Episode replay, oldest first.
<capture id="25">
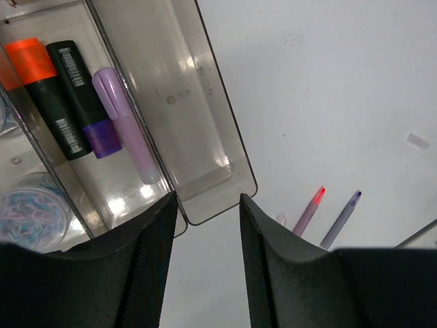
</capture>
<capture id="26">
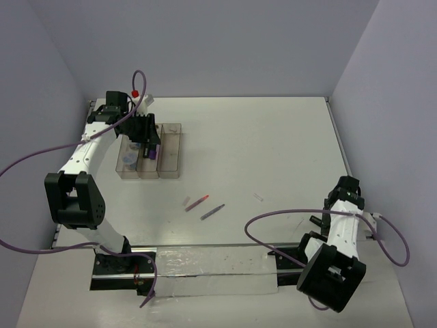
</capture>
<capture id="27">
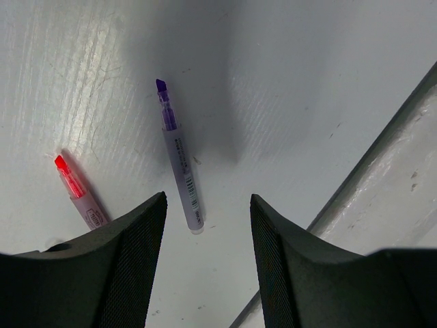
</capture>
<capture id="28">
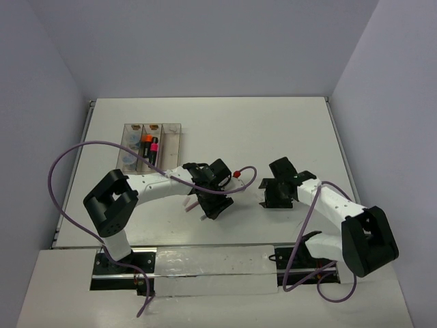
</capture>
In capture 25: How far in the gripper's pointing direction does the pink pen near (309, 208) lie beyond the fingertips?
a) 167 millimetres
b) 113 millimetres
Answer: b) 113 millimetres
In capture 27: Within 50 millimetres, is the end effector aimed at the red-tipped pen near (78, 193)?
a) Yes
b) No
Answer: b) No
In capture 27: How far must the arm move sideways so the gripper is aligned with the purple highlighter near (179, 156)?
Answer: left: 16 millimetres
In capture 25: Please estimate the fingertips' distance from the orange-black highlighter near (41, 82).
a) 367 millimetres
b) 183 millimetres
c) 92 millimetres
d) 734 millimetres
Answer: b) 183 millimetres
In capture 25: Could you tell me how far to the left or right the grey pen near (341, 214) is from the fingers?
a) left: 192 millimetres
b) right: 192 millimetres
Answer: b) right: 192 millimetres
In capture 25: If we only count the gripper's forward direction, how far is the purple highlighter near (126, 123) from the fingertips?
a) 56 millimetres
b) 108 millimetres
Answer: b) 108 millimetres
